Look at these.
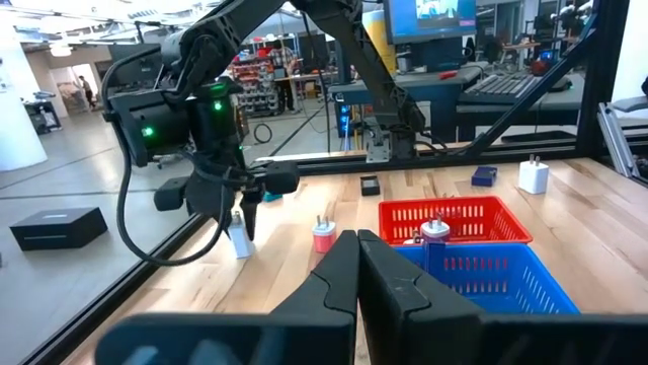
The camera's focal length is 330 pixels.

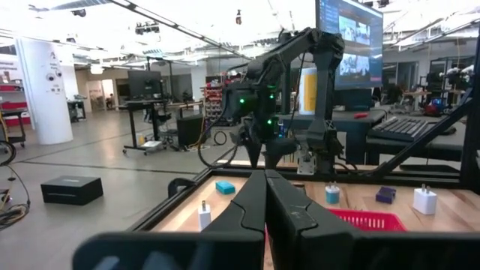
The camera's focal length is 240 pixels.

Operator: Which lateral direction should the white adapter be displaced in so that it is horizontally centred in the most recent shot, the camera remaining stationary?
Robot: left
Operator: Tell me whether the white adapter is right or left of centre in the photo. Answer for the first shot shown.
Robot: right
